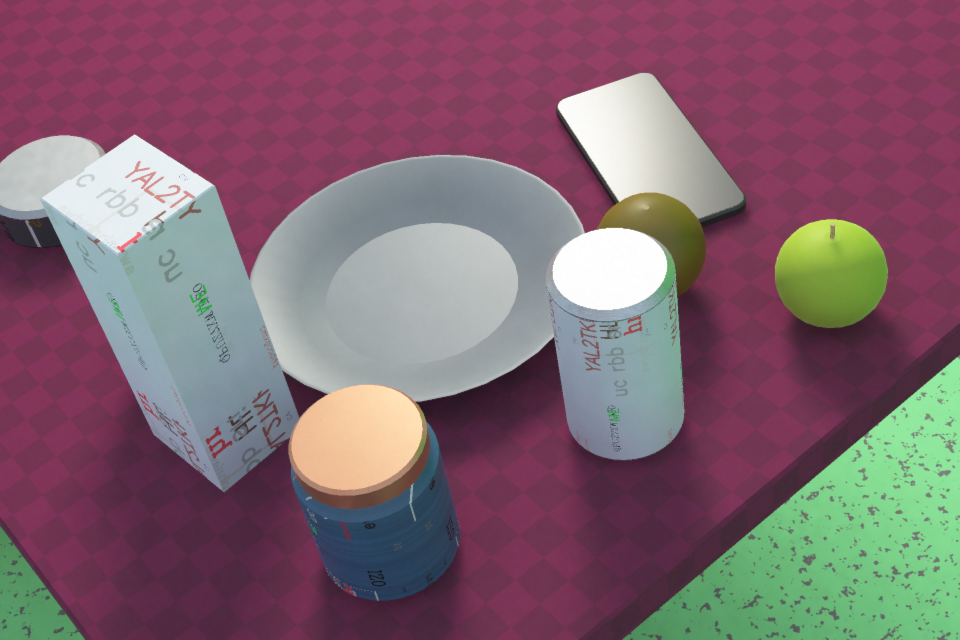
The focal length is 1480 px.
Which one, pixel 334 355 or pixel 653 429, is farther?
pixel 334 355

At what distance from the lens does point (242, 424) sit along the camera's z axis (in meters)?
0.83

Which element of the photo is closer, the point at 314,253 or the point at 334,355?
the point at 334,355

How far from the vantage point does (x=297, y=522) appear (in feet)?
2.69

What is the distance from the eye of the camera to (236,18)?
1.17m

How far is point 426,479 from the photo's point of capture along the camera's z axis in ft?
2.39

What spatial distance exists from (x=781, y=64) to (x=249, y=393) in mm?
457

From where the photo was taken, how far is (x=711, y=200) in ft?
3.08

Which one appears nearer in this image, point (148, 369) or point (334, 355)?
point (148, 369)

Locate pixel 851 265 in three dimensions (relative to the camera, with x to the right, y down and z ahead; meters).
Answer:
(0.207, -0.030, 0.821)

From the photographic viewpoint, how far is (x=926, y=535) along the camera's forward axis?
164.1 cm

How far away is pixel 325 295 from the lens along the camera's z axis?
0.93 m

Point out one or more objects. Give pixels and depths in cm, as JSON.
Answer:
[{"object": "jar", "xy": [374, 492], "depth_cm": 70.9}, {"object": "box", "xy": [176, 307], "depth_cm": 74.8}]

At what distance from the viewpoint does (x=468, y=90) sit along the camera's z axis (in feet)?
3.48

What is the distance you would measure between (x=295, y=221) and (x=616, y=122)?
0.747 ft

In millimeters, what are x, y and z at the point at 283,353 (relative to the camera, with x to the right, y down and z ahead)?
(-117, 20, 883)

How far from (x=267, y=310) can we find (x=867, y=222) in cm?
37.6

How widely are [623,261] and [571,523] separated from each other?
5.82 inches
